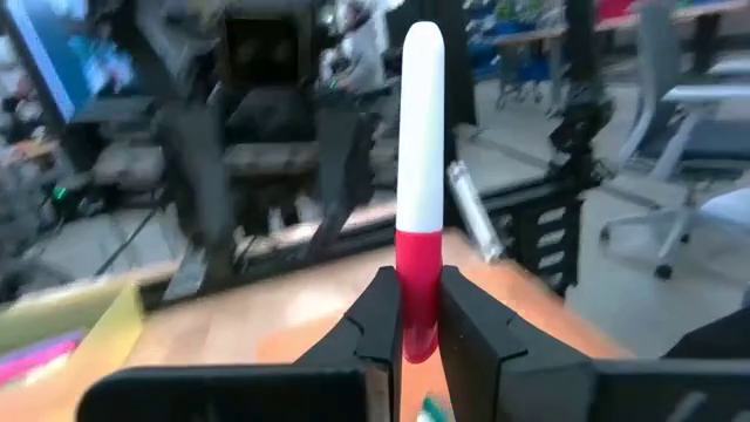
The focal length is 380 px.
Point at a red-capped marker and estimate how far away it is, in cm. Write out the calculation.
Pixel: (423, 68)
Edge pixels: (397, 192), (442, 193)
Size in the image = √((442 − 397)² + (193 − 192)²) = 45 px
Real size ≈ 1.1 cm
Depth = focal length × real size ÷ size in the image = 380 × 1.1 ÷ 45 = 9.3 cm
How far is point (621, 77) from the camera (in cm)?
400.9
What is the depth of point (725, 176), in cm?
140.8
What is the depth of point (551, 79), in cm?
455.9
